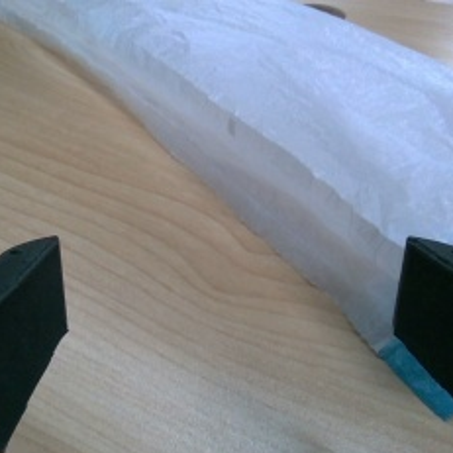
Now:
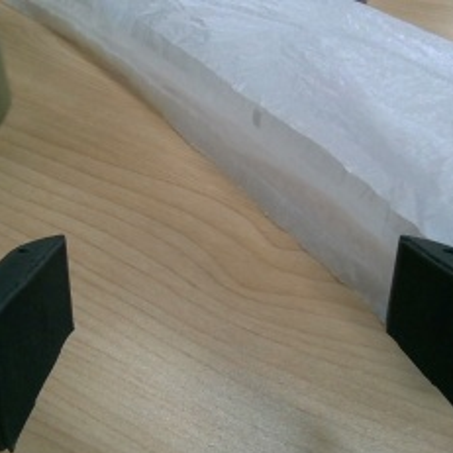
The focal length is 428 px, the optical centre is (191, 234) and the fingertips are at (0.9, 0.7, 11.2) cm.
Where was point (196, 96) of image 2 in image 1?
[176, 107]
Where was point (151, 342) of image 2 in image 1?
[126, 343]
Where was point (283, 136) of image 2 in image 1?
[256, 143]
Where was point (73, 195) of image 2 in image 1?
[54, 203]
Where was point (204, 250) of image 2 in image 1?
[181, 255]
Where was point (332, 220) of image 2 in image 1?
[302, 224]
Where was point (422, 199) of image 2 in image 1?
[388, 203]
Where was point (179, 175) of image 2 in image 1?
[158, 184]
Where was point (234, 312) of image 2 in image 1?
[207, 314]
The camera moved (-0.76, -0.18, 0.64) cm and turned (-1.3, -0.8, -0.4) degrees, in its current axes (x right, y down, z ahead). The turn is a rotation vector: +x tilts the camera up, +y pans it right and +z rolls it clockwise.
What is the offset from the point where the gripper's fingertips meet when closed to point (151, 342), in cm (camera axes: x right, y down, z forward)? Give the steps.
Match in image 1: (126, 343)
Lens distortion: small, but the shift is too small to rely on once the turn is undone
Depth: about 14.7 cm
Right of the camera = (x - centre x) * depth / focal length = (151 - 191) * 14.7 / 428 = -1.4 cm
Down from the camera = (y - centre y) * depth / focal length = (342 - 234) * 14.7 / 428 = 3.7 cm
From the fingertips = (right, down, depth) - fingertips = (-1.4, 3.7, 14.7) - (0.9, 0.7, 11.2) = (-2.3, 3.0, 3.5) cm
Would the fingertips close on that exact spot? no
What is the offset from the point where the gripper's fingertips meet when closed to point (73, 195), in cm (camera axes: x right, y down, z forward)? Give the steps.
Match in image 1: (54, 203)
Lens distortion: small, but the shift is too small to rely on once the turn is undone
Depth: about 19.8 cm
Right of the camera = (x - centre x) * depth / focal length = (73 - 191) * 19.8 / 428 = -5.5 cm
Down from the camera = (y - centre y) * depth / focal length = (195 - 234) * 19.8 / 428 = -1.8 cm
From the fingertips = (right, down, depth) - fingertips = (-5.5, -1.8, 19.8) - (0.9, 0.7, 11.2) = (-6.4, -2.5, 8.6) cm
Would the fingertips close on that exact spot? no
